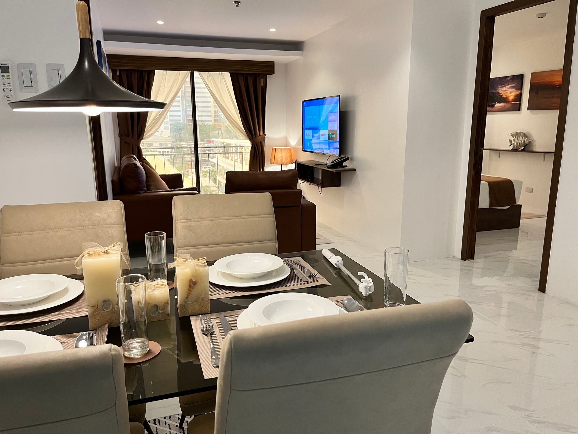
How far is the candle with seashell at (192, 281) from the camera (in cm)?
124.4
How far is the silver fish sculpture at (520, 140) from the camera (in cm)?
634.8
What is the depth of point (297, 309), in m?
1.23
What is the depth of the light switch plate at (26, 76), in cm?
251.0
